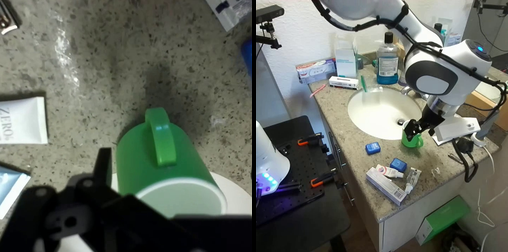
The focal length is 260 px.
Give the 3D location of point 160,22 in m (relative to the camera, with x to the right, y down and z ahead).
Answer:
(0.026, -0.077, 0.195)

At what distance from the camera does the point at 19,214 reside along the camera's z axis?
0.095 m

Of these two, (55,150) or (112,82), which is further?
(55,150)

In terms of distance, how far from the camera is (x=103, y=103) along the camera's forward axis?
0.735ft

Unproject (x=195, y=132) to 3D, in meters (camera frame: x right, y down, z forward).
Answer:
(0.067, 0.007, 0.250)

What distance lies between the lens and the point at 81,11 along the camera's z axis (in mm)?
186

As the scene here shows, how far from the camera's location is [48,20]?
186 mm

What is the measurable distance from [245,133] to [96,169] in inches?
7.25

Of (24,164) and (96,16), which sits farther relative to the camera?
(24,164)

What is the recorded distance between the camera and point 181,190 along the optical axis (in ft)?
0.542

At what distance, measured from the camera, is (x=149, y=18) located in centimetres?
19.2

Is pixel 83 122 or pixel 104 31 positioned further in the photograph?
pixel 83 122

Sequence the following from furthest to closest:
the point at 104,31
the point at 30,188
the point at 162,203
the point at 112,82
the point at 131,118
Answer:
the point at 131,118 > the point at 112,82 > the point at 104,31 > the point at 162,203 > the point at 30,188

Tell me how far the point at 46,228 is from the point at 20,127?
13.4 centimetres

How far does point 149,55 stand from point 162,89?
31 mm

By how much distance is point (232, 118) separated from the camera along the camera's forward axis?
0.809ft

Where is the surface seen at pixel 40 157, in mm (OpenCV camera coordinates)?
(-79, 29, 246)

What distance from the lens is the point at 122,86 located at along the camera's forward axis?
8.57 inches

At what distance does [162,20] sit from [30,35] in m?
0.097

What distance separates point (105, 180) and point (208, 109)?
5.81 inches

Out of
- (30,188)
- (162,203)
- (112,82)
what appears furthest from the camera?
(112,82)

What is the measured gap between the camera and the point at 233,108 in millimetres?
241

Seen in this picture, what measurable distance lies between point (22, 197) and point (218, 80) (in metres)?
0.182
